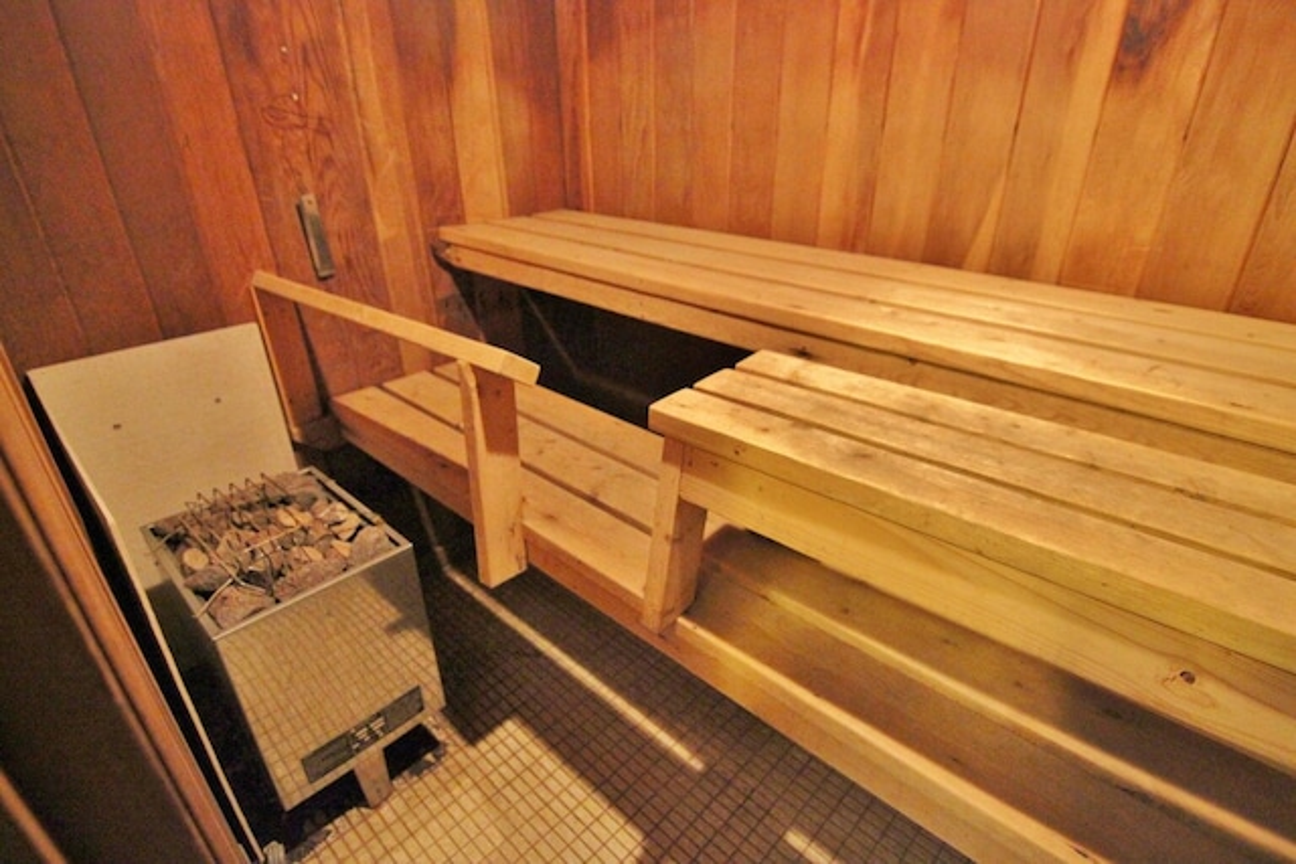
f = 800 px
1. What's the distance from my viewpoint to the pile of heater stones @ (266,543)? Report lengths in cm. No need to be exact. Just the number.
155
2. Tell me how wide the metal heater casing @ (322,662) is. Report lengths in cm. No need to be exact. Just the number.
38
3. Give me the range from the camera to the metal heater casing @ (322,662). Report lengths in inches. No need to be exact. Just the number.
57
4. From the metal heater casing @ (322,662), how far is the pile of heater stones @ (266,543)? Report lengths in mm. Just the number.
274
